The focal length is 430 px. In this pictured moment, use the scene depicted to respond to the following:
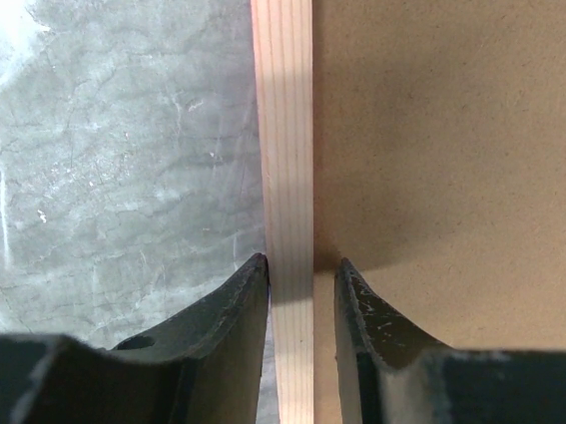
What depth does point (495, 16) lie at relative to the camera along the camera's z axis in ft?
0.382

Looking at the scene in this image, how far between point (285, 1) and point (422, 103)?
5.0cm

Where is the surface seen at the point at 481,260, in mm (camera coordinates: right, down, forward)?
(76, 19, 158)

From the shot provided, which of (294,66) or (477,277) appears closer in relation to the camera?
(294,66)

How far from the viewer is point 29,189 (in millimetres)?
138

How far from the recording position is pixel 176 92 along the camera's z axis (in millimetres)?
127

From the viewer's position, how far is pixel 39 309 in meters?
0.162

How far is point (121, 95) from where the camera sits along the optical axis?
126 millimetres

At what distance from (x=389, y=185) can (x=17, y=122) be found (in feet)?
0.367

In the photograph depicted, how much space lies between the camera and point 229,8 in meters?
0.116

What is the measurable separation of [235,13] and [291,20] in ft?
0.053

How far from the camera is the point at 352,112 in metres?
0.128

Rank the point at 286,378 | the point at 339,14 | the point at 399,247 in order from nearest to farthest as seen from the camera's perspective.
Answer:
the point at 339,14 < the point at 399,247 < the point at 286,378

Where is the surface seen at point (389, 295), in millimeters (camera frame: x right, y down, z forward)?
(41, 32, 163)

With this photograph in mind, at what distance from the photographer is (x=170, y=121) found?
5.14 inches

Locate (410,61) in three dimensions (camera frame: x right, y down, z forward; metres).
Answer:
(0.037, -0.044, 0.122)

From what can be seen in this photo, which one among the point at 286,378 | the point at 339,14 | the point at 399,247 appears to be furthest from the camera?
the point at 286,378

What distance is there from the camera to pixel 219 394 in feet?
0.243

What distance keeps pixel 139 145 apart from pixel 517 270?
0.145 meters

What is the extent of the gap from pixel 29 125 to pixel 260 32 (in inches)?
2.80

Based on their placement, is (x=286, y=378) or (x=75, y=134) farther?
(x=286, y=378)

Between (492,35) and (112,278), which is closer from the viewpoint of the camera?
(492,35)

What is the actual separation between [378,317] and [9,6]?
0.384 feet
